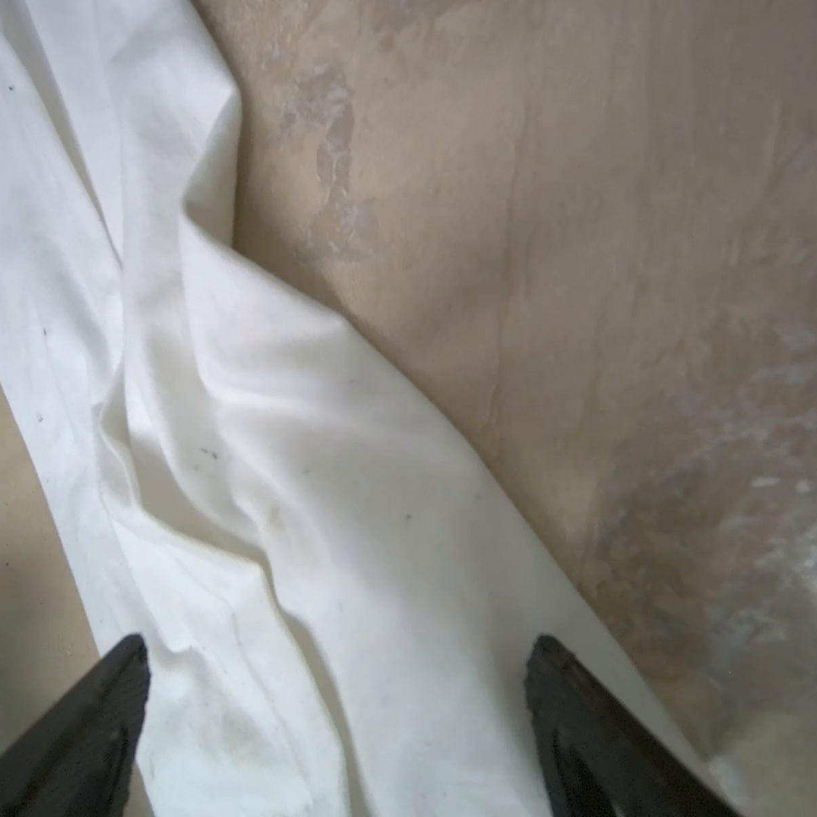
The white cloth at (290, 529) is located 49 mm from the end effector's fingertips.
